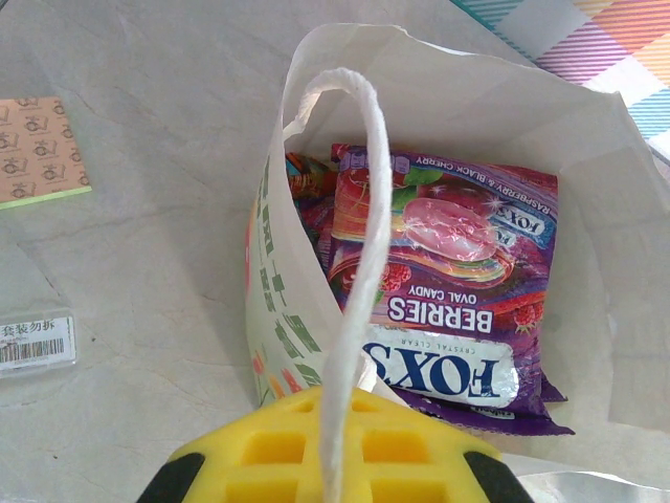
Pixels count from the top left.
> Which one is closer to the lens, the small barcode label seen at (37, 341) or the purple foil packet seen at (450, 293), in this image? Answer in a sentence.
The nearer to the camera, of the small barcode label seen at (37, 341) and the purple foil packet seen at (450, 293), is the purple foil packet.
> In terms of distance to the camera, which is greater: the spot at (195, 458) or the spot at (622, 357)? Answer in a sentence.
Of the spot at (195, 458) and the spot at (622, 357), the camera is farther from the spot at (622, 357).
> What's the depth of the spot at (427, 390) in this frame? Answer in a sentence.
The estimated depth of the spot at (427, 390) from the camera is 198 millimeters.
> Compute the depth of the spot at (514, 91) in camera coordinates. Answer in a sentence.
The camera sees the spot at (514, 91) at a depth of 197 millimeters.
